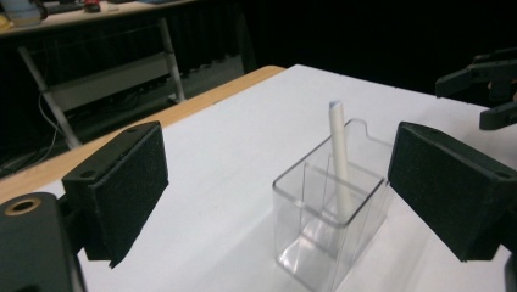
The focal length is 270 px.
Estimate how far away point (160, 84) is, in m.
2.420
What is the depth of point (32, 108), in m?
1.471
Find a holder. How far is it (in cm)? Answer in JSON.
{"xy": [320, 243], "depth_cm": 19.0}
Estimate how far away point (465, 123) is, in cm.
43.2
